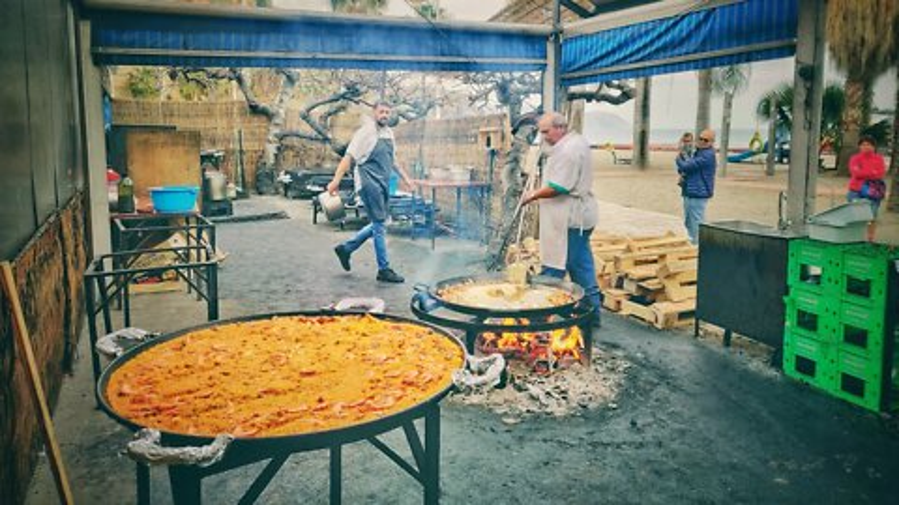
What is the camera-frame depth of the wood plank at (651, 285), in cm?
795.7
